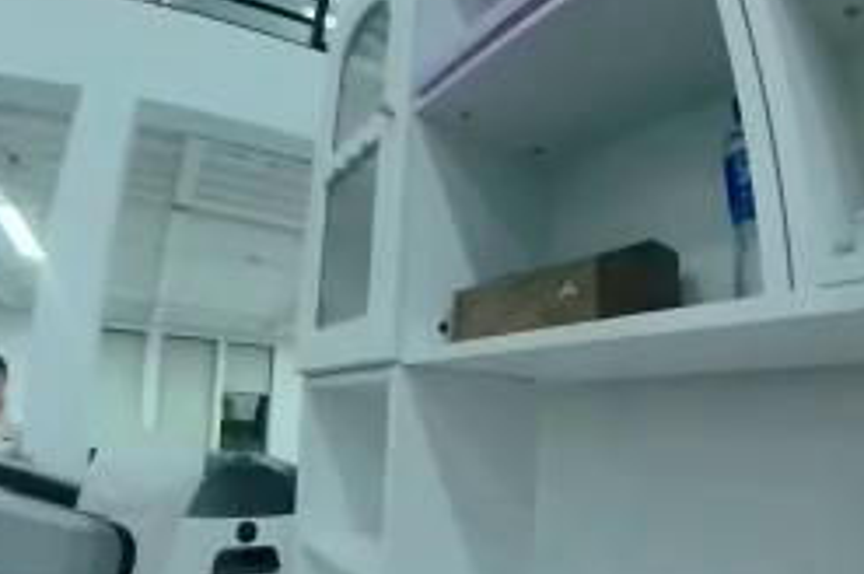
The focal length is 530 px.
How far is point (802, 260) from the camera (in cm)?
25.9
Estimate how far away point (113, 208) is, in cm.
184.3
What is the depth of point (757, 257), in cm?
40.8
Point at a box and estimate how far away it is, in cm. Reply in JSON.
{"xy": [620, 281], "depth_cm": 47.4}
